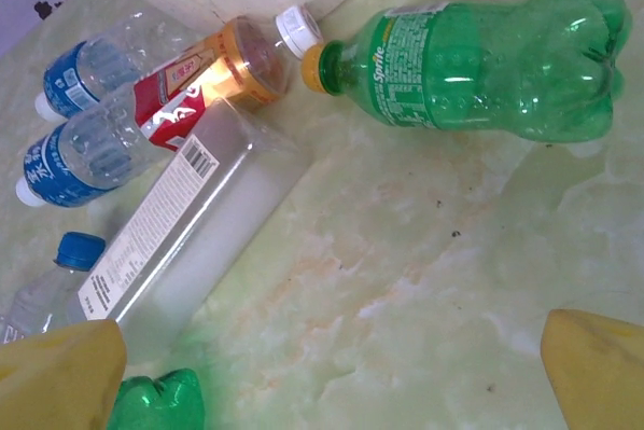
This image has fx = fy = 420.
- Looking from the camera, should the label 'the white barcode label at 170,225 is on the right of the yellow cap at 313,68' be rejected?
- Yes
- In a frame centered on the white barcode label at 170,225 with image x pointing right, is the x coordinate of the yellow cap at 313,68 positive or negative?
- Positive
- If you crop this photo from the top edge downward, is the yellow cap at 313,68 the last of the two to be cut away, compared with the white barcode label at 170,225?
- No
